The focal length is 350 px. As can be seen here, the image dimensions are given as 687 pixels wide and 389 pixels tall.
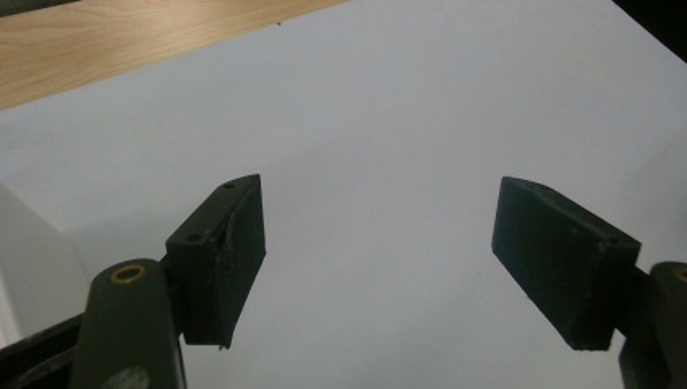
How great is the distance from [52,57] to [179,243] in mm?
286

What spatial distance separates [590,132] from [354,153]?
0.226 meters

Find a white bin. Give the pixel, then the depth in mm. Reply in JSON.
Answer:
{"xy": [25, 268], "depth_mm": 115}

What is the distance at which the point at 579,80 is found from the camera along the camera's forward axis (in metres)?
0.342

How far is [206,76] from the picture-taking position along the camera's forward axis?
25.8 centimetres

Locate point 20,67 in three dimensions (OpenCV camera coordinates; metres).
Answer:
(-0.230, -0.091, 0.249)

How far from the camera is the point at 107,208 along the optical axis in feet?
0.679

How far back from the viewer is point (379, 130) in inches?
10.59

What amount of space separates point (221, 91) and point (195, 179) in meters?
0.072

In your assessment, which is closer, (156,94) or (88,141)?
(88,141)

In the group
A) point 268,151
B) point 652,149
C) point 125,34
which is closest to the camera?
point 268,151

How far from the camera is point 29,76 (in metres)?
0.247

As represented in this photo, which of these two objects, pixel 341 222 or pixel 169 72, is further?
pixel 169 72

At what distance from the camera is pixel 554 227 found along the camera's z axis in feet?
0.262

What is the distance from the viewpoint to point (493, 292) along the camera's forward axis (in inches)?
9.15

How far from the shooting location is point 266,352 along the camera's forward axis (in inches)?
7.54

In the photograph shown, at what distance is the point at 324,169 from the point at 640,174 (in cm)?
28.2

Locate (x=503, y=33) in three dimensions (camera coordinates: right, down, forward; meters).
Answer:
(0.159, -0.161, 0.349)
